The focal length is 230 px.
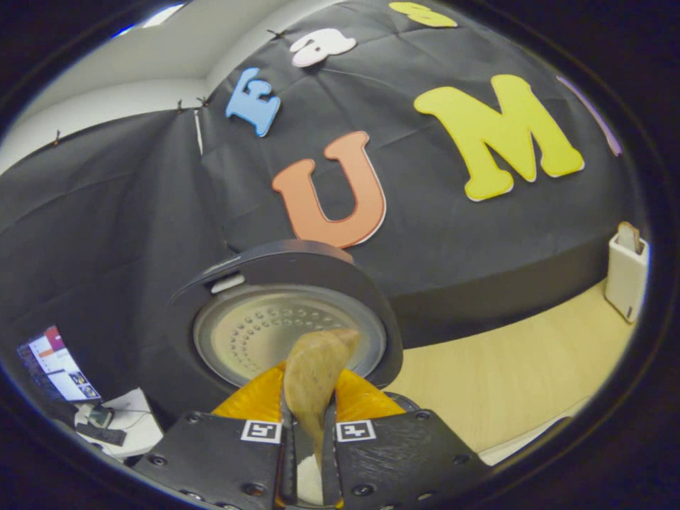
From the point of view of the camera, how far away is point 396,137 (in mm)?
472

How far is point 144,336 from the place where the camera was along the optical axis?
645 millimetres

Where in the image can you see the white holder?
[625,273]

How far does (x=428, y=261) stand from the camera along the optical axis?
1.705 ft

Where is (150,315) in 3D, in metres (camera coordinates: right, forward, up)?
(-0.756, 0.680, -0.262)

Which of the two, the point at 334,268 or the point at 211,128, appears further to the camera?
the point at 211,128

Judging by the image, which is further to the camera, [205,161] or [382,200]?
[205,161]

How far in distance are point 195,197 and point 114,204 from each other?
1.429ft

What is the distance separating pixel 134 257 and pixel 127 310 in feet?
0.857

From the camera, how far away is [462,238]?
1.561 feet

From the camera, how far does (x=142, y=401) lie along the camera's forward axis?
0.486 meters

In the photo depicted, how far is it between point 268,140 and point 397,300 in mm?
669

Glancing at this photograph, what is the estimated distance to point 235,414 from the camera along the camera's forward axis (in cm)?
6.5

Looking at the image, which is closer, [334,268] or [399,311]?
[334,268]

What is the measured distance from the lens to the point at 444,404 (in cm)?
31.4

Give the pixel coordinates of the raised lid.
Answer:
[285,319]

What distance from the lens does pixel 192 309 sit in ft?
0.385

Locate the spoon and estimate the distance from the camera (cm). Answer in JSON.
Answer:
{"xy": [314, 376], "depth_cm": 8.7}

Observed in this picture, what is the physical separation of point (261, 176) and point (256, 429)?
751 mm

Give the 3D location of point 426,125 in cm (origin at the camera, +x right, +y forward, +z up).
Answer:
(20.8, 43.4, 33.6)
